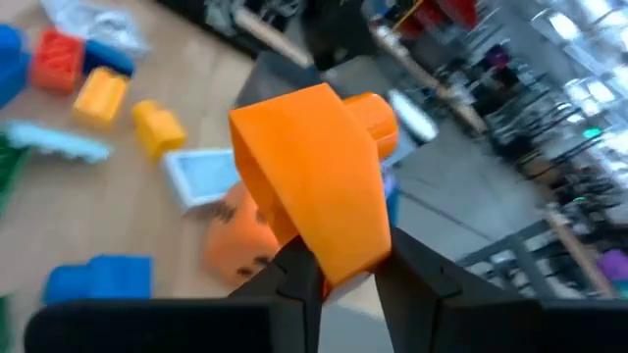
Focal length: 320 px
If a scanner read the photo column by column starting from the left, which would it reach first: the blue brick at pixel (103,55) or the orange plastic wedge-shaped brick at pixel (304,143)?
the blue brick
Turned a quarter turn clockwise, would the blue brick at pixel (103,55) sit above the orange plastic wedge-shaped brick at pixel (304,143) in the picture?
yes
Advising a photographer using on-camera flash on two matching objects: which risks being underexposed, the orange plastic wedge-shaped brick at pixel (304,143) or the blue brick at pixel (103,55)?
the blue brick
